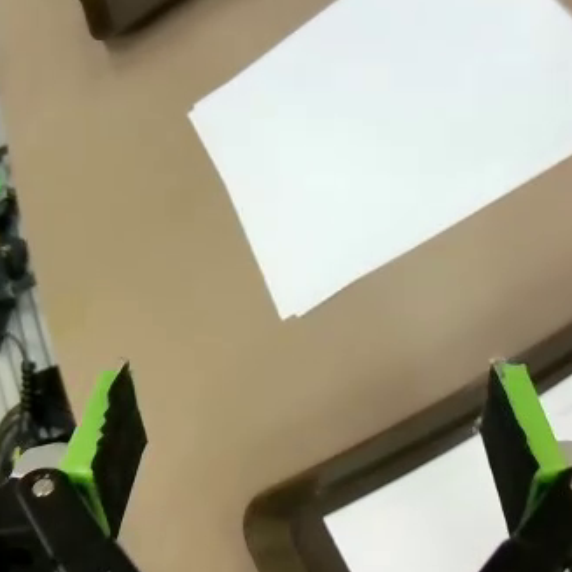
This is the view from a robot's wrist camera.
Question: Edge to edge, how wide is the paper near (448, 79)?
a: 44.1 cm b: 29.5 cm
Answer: b

